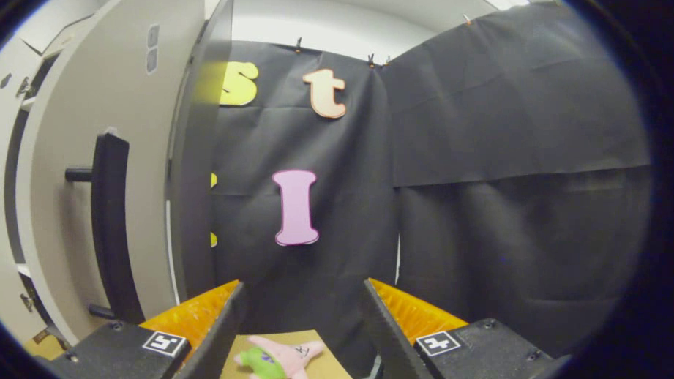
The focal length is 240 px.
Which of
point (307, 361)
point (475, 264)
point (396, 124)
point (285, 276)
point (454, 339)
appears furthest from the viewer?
point (396, 124)

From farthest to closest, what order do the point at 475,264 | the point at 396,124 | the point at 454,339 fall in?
the point at 396,124, the point at 475,264, the point at 454,339

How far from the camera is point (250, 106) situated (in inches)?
34.22

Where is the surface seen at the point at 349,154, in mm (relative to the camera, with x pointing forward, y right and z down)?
(988, 55, -170)

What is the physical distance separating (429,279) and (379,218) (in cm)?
35.7

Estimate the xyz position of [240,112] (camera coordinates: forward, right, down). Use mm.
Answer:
(848, -381, -361)

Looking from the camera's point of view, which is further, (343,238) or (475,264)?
(343,238)

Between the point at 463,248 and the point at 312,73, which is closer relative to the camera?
the point at 463,248

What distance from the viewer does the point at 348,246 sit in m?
0.938

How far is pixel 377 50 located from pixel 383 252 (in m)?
1.300

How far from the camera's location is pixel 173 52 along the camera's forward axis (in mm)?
214

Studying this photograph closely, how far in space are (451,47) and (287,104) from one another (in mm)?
776

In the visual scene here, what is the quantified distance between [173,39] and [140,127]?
0.163 m

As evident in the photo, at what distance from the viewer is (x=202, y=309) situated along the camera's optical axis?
0.302ft

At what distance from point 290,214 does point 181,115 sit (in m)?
0.626

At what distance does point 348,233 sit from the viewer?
94.6 cm

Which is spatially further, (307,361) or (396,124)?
(396,124)

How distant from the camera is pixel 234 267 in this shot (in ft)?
2.486

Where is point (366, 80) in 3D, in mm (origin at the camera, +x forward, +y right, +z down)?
(1096, 171, -635)

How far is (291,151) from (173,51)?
0.697m

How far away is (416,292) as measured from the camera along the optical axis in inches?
33.70

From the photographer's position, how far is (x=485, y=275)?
60.1 cm

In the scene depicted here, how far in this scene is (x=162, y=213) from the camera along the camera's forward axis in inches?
10.13
